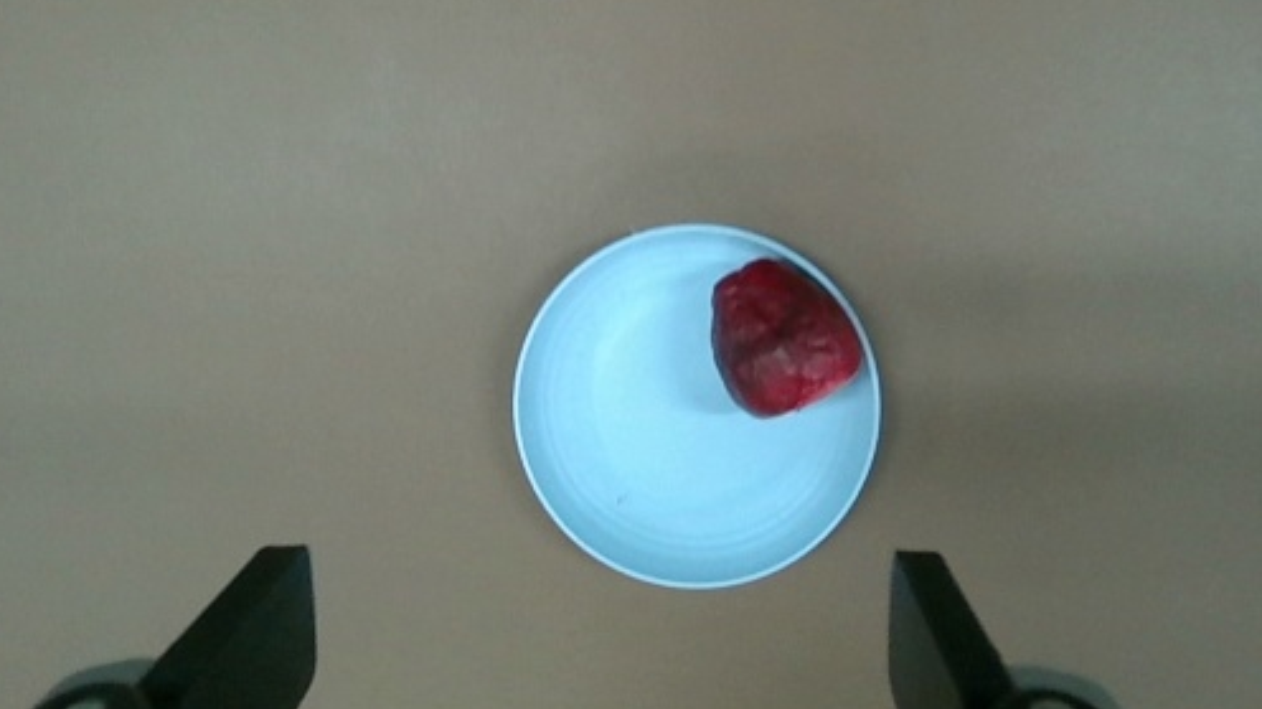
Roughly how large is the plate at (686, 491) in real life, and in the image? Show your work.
Physical size ≈ 20.3 cm
Opposite edges: (514, 406), (879, 406)
Apparent size = 879 − 514 = 365 px
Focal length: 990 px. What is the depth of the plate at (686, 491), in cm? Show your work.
Depth = focal length × physical size ÷ apparent size = 990 × 20.3 ÷ 365 = 55.1 cm
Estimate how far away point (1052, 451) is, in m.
0.56
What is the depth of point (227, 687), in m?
0.12
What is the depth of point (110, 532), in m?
0.58
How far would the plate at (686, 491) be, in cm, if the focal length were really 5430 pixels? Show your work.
Depth = focal length × physical size ÷ apparent size = 5430 × 20.3 ÷ 365 = 302.0 cm
